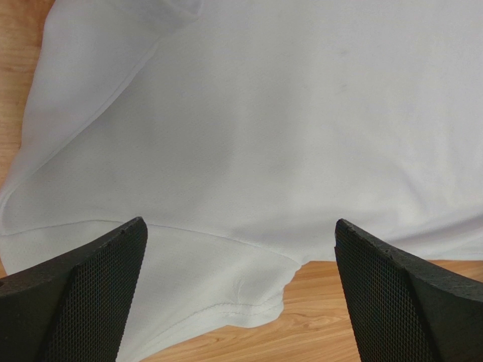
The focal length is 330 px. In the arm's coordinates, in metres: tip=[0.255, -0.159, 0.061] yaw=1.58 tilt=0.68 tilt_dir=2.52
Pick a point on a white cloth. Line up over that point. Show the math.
White cloth: at (278, 113)
Spot straight below the gripper: (199, 186)
Offset right in the picture ≈ 0.052 m
Offset up in the picture ≈ 0.042 m
Picture right, in the arm's axes = (cos(yaw), sin(yaw)) = (cos(1.58), sin(1.58)) = (-0.009, 1.000)
Picture up, in the arm's axes = (-sin(yaw), cos(yaw)) = (-1.000, -0.009)
Move = offset right × picture right + offset up × picture up = 0.052 × (-0.009, 1.000) + 0.042 × (-1.000, -0.009) = (-0.042, 0.052) m
Goal = tip + move = (0.255, -0.159) + (-0.042, 0.052) = (0.213, -0.107) m
Distance to move = √((-0.042)² + 0.052²) = 0.067 m
Already lined up (within 0.02 m)? 0.067 ≥ 0.02, so no
